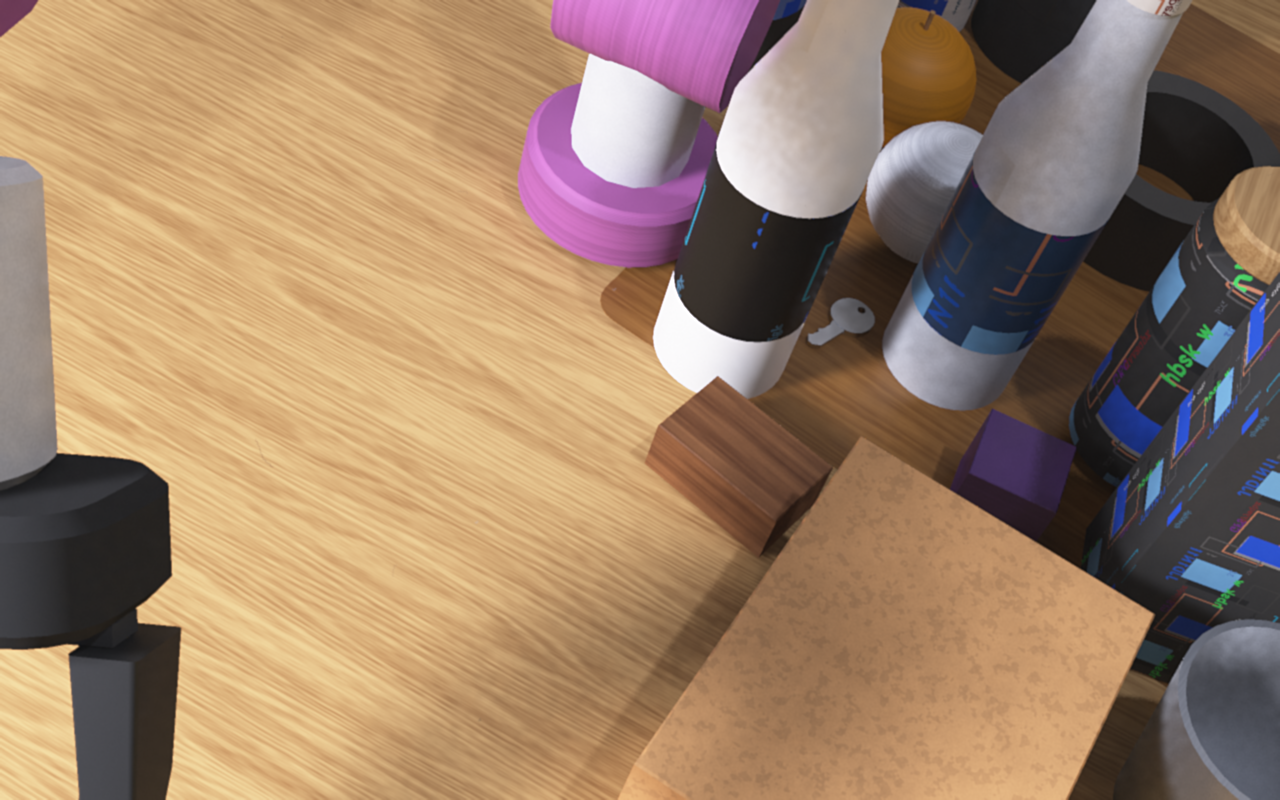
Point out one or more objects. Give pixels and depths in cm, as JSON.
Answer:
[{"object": "block", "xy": [1014, 473], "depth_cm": 69.1}]

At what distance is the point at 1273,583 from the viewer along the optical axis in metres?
0.628

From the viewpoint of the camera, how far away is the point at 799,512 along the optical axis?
27.30 inches

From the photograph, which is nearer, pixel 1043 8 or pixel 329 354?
pixel 329 354

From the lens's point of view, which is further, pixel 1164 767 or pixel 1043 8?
pixel 1043 8

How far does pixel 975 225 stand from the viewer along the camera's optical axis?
26.96 inches

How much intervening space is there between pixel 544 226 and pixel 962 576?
0.870 feet

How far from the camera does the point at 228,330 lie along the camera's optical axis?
0.701 m

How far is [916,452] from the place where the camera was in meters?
0.738

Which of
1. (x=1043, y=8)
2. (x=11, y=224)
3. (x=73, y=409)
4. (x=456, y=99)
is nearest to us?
(x=11, y=224)

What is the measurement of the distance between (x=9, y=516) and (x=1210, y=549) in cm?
43.7

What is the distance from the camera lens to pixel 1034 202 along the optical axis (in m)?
0.659

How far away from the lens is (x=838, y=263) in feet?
2.620

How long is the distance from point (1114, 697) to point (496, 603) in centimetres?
22.9

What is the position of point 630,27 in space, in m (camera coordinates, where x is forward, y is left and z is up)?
(0.676, 0.004, 0.148)

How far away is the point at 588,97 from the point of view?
0.732m

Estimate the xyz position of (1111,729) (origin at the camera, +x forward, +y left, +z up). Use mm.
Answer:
(672, -186, -130)

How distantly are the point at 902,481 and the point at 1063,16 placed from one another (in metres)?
0.359
